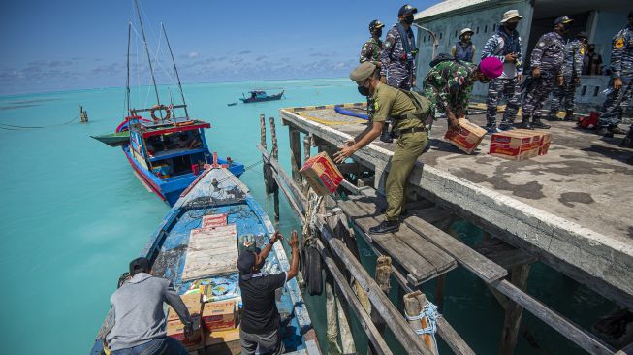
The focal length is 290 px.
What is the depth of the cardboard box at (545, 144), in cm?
451.2
